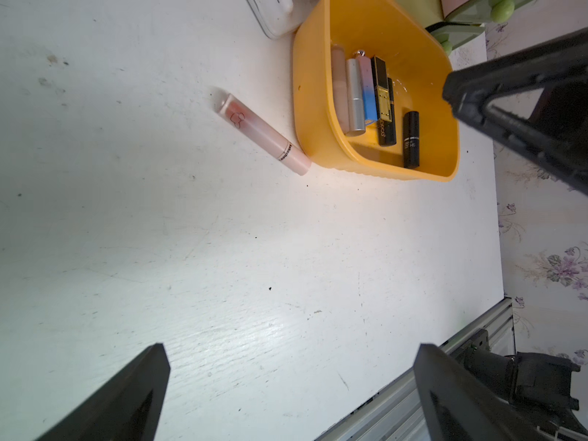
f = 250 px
**How far into the scene is the spot at pixel (502, 342), counting from the camera?
[a] 412 millimeters [b] 591 millimeters [c] 288 millimeters [d] 848 millimeters**
[b]

**what depth is the spot at pixel (118, 54) at
[a] 616 millimeters [b] 320 millimeters [c] 1186 millimeters [d] 166 millimeters**
[d]

**Looking at this photo, what's the depth of the spot at pixel (55, 393)?
[a] 144 millimeters [b] 209 millimeters [c] 99 millimeters**
[a]

